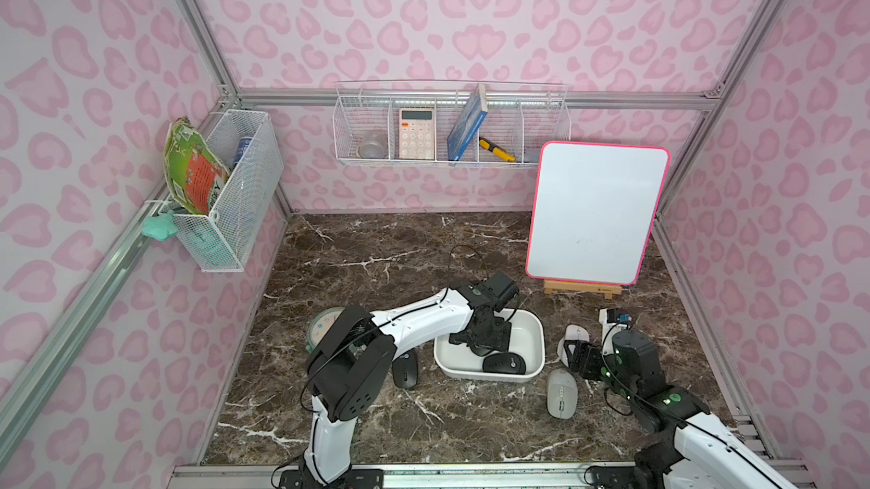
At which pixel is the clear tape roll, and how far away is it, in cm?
(369, 150), 99.2 cm
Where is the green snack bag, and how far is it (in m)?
(194, 172), 0.757 m
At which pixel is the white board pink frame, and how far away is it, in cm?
(593, 211), 92.4 cm
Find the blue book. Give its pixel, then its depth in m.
(464, 132), 0.914 m
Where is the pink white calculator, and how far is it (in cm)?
(417, 137), 96.8 cm
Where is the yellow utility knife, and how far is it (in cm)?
(485, 143), 100.2 cm
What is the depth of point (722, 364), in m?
0.94
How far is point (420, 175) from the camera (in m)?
1.18
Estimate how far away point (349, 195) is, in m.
1.23
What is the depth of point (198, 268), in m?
0.82
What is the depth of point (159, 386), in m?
0.75
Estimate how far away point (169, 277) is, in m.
0.79
